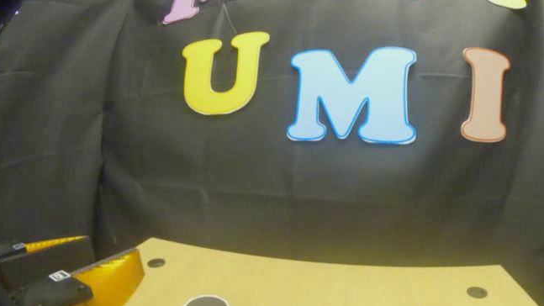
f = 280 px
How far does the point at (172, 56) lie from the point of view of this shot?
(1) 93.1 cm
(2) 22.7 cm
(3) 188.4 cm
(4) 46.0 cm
1
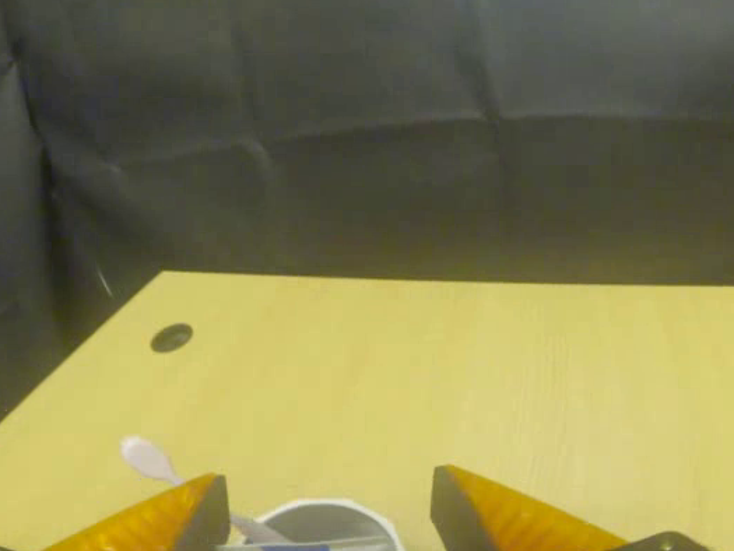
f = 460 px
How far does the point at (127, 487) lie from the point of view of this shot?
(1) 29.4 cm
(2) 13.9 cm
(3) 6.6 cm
1
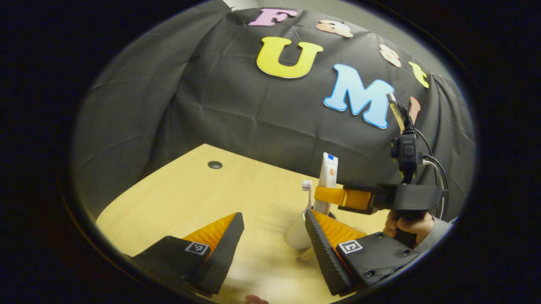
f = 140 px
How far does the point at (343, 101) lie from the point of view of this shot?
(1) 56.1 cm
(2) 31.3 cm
1
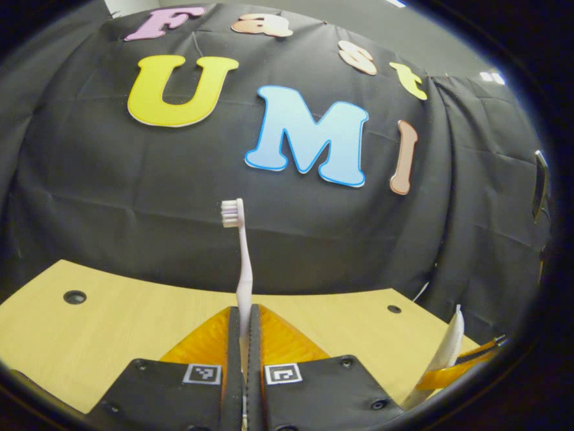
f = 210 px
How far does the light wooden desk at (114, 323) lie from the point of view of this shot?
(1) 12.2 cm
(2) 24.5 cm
2
